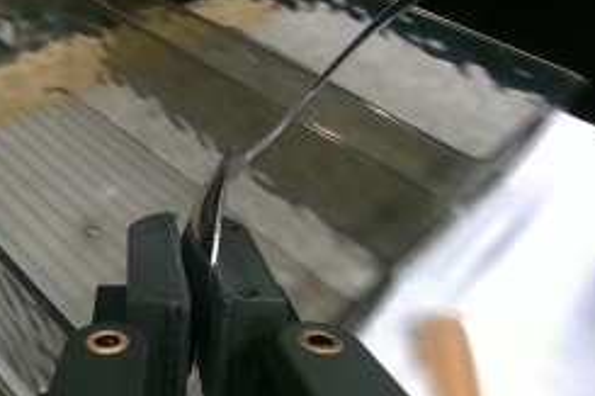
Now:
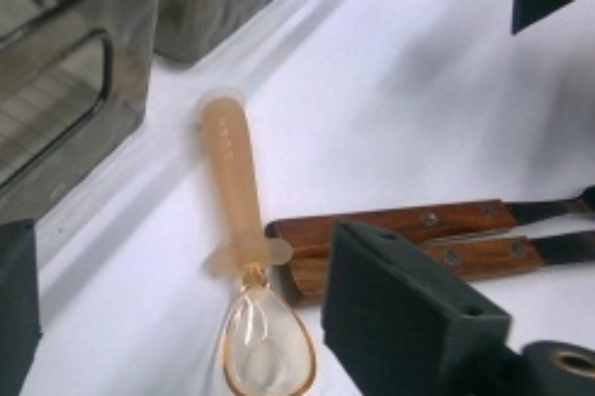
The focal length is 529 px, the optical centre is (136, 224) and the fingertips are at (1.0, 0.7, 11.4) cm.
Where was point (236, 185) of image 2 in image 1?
[462, 393]
